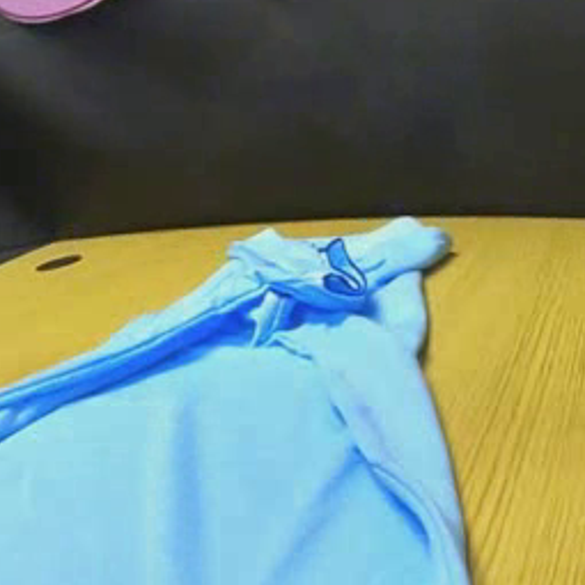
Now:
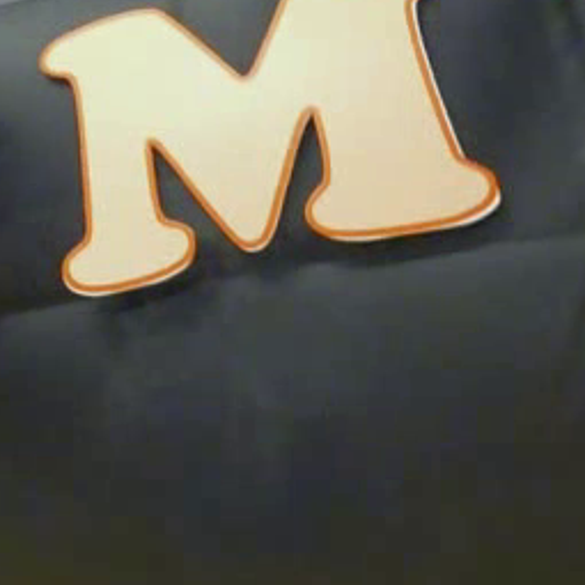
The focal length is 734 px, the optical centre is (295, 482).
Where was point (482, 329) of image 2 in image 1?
[575, 6]
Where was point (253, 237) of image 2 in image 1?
out of view
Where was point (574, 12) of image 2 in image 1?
out of view
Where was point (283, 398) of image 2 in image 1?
[414, 44]
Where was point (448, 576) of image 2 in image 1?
[543, 193]
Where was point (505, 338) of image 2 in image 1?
out of view
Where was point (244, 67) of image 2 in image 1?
out of view
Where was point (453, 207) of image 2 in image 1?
out of view
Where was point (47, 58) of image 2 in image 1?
out of view
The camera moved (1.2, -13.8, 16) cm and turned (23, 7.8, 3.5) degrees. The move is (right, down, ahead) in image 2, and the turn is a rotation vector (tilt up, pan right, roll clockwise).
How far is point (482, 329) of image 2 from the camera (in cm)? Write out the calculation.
Match in image 1: (575, 6)
Lens distortion: too large to triangulate
Depth: about 52.7 cm
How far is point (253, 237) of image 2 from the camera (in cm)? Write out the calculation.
Match in image 1: out of view, so can't triangulate
Depth: about 54.3 cm
